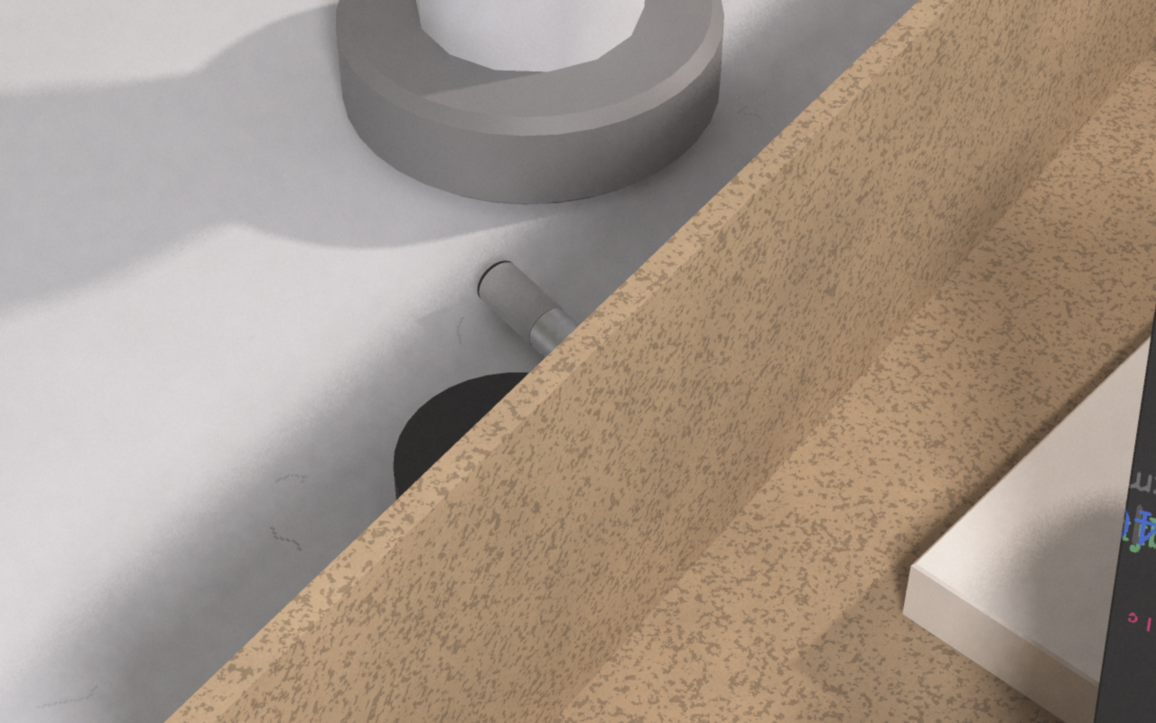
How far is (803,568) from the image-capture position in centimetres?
56.1

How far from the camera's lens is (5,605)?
0.56 m

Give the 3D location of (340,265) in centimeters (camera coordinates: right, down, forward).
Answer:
(-7.2, -2.9, 64.9)

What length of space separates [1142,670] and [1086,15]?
27.7 centimetres

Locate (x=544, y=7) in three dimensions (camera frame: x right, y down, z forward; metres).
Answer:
(-0.010, -0.107, 0.642)

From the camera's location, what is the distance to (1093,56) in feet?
2.19

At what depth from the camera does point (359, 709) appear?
433 mm

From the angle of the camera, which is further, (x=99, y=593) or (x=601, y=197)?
(x=601, y=197)

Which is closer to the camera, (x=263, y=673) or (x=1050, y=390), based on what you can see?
(x=263, y=673)

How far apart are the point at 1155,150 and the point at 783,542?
0.21 meters

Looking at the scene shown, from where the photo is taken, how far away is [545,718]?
52.1 cm

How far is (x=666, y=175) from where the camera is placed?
679 mm

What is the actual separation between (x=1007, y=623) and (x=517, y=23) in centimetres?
24.3

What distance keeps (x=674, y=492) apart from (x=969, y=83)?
0.15 meters

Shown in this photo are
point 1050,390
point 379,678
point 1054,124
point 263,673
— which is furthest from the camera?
point 1054,124

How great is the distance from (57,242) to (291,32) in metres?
0.12

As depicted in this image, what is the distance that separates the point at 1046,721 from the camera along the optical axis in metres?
0.53

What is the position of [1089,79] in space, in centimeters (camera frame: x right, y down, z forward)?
(16.2, -9.0, 67.4)

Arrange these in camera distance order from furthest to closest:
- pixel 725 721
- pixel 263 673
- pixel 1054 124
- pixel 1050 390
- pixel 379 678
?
pixel 1054 124, pixel 1050 390, pixel 725 721, pixel 379 678, pixel 263 673

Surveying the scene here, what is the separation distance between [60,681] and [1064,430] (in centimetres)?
27.0

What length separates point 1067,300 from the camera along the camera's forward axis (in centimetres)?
63.4

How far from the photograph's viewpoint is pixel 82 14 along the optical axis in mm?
740

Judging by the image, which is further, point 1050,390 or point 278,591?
point 1050,390
